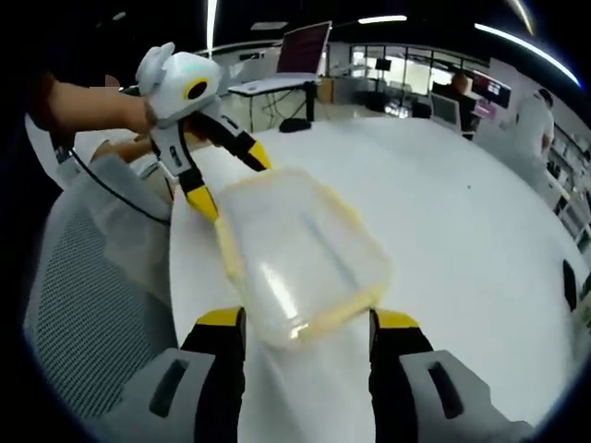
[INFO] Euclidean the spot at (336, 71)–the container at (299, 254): 5825 millimeters.
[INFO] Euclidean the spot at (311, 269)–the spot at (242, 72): 5748 millimeters.
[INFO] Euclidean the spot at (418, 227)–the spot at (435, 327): 145 millimeters.
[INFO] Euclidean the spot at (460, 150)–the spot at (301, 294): 739 millimeters.
